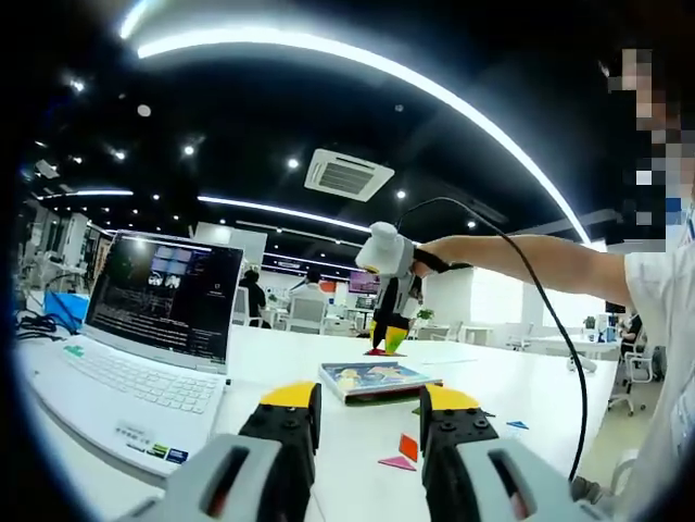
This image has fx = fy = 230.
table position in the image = x=281, y=353
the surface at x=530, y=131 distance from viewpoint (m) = 1.4
